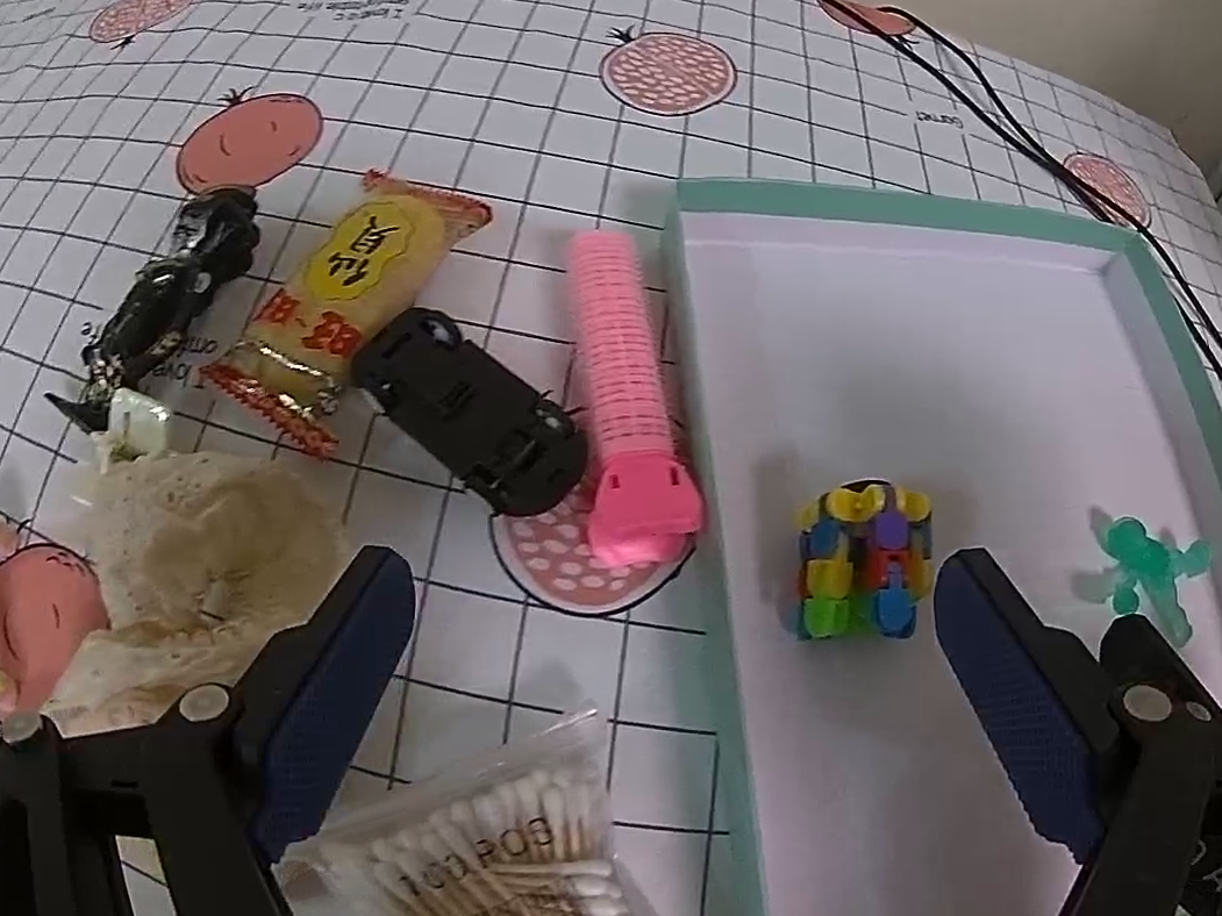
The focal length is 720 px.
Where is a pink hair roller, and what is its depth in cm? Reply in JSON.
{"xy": [644, 515], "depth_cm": 18.2}
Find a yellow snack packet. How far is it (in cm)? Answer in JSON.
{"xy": [288, 363], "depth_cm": 19.1}
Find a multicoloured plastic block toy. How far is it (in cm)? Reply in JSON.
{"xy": [863, 578], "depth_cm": 18.1}
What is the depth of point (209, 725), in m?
0.064
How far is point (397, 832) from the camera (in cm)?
13.2
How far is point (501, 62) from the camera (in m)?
0.308
